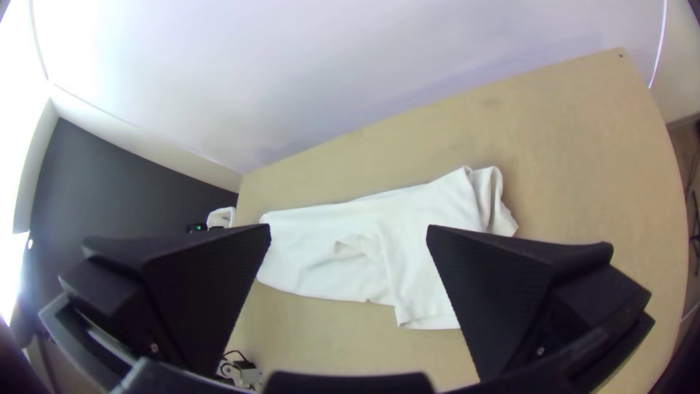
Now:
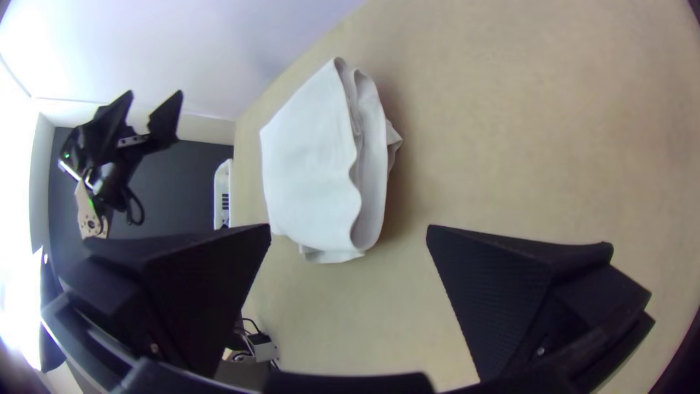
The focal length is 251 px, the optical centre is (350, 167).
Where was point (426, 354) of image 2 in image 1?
[397, 368]
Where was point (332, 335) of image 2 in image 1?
[323, 360]
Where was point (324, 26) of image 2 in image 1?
[341, 119]
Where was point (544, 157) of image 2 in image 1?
hidden
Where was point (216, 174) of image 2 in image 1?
[212, 215]
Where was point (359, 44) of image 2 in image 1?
[373, 156]
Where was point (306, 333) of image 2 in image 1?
[298, 360]
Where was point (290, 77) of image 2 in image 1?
[310, 160]
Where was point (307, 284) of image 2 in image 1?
[306, 321]
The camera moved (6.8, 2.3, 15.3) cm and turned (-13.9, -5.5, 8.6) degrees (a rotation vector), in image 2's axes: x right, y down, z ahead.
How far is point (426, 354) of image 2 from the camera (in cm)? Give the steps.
Match in image 1: (397, 368)
Lens distortion: too large to triangulate
Estimated depth ≈ 20.8 cm
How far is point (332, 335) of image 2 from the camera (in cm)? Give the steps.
Match in image 1: (323, 360)
Lens distortion: too large to triangulate
Estimated depth ≈ 33.1 cm
